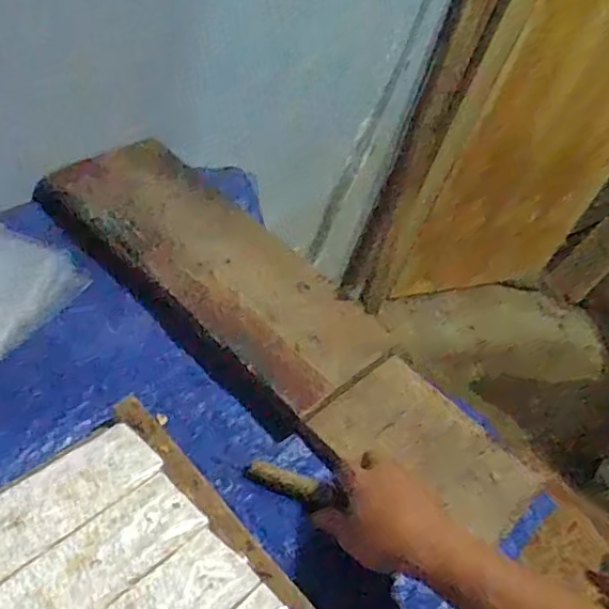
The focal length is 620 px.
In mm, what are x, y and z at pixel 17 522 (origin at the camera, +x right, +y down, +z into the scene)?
(-224, 170, 483)

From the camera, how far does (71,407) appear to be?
0.631 m

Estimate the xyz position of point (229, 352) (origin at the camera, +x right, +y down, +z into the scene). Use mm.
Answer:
(-81, 51, 670)

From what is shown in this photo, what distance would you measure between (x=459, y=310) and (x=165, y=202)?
1196 millimetres

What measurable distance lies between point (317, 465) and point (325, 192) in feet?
3.406

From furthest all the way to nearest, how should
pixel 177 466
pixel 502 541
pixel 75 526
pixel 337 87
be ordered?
pixel 337 87 > pixel 502 541 > pixel 177 466 > pixel 75 526

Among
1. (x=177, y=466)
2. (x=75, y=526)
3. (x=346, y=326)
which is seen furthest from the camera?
(x=346, y=326)

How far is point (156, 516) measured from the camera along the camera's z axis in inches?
20.24

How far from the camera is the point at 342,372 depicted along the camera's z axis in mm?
677

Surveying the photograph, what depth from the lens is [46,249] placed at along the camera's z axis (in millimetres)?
762

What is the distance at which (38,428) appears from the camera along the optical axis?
0.604m

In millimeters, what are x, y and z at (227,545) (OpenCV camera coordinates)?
(-65, 201, 516)

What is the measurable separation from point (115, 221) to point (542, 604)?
1.998 feet

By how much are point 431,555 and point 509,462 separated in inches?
8.74

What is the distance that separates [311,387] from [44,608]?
0.320 meters

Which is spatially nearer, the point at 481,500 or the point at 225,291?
the point at 481,500

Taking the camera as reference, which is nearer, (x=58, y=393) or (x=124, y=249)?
(x=58, y=393)

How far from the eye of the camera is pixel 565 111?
1115 mm

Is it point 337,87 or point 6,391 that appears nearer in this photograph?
point 6,391

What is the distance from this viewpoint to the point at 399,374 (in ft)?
2.316

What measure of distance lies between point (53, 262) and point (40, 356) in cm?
14.5

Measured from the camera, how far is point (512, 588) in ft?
1.468

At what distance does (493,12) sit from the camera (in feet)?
4.283
